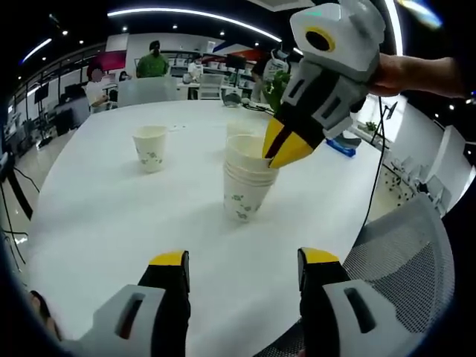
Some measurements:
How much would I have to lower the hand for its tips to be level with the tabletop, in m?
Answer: Around 0.082 m.
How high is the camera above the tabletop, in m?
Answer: Around 0.194 m.
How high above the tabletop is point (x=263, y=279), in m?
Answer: Around 0.000 m.
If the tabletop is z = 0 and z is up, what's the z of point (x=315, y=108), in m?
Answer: Around 0.186 m.
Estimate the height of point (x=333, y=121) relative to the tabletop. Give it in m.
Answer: Around 0.182 m.
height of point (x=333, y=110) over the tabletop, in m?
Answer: Around 0.192 m.
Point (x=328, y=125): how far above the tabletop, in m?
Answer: Around 0.176 m.
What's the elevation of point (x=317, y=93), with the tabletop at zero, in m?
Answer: Around 0.201 m.
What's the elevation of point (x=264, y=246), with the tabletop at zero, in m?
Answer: Around 0.000 m.
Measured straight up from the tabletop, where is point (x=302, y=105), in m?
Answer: Around 0.184 m.
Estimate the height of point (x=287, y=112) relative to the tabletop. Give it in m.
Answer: Around 0.171 m.
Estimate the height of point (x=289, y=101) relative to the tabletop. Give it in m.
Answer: Around 0.183 m.
